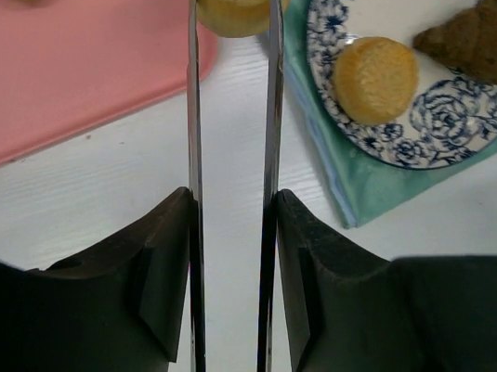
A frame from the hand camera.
Input: How far apart, point to point, are the pink tray located at [45, 72] and the round golden-yellow bread roll located at [375, 70], in inches? Answer in JSON.
Output: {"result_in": 9.2}
Input: Could you tell me whether the round golden-yellow bread roll located at [375, 70] would fit into a gap 4 inches wide? Answer in JSON.
Output: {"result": true}
Input: What's the range from the camera to the pink tray located at [45, 72], in inches? Answer in JSON.
Output: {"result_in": 10.0}
